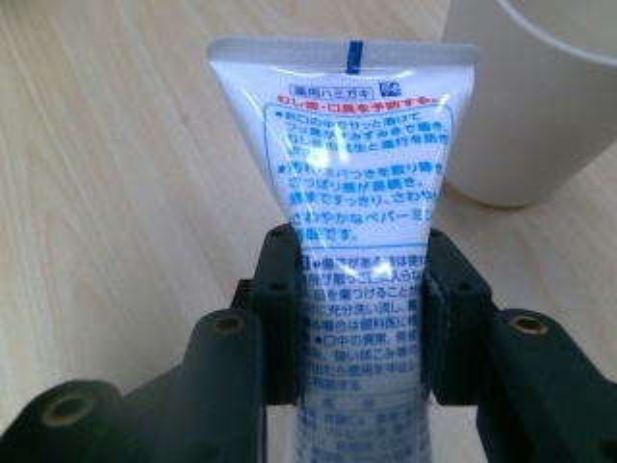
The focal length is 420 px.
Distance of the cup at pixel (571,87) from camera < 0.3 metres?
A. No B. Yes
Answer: B
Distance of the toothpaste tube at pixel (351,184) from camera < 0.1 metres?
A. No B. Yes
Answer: B
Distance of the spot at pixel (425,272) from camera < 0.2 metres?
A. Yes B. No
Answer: A
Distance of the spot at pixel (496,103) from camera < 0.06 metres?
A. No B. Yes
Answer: A
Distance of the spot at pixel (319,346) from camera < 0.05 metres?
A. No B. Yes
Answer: A
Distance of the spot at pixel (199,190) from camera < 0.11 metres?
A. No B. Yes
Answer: A
